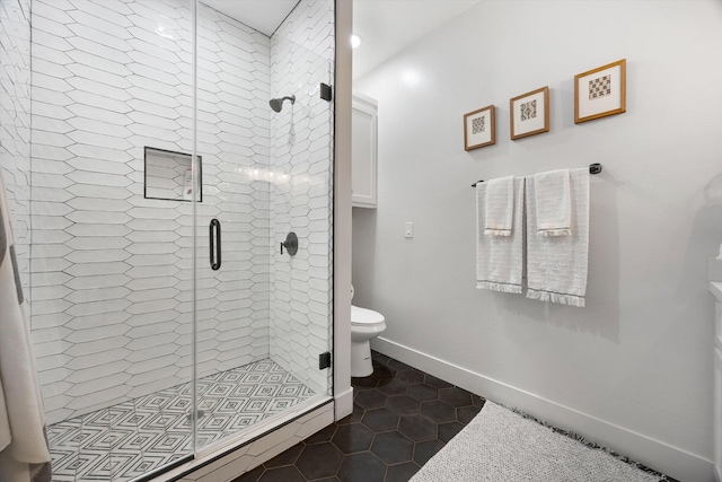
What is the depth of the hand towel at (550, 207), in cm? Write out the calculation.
Opposite edges: (551, 170), (556, 237)
Physical span ~ 34.6 cm
Span in the image = sqrt((556 - 551)**2 + (237 - 170)**2) = 67 px
Focal length ~ 290 px
Depth = focal length * physical span / span in the image = 290 * 34.6 / 67 = 149.8 cm
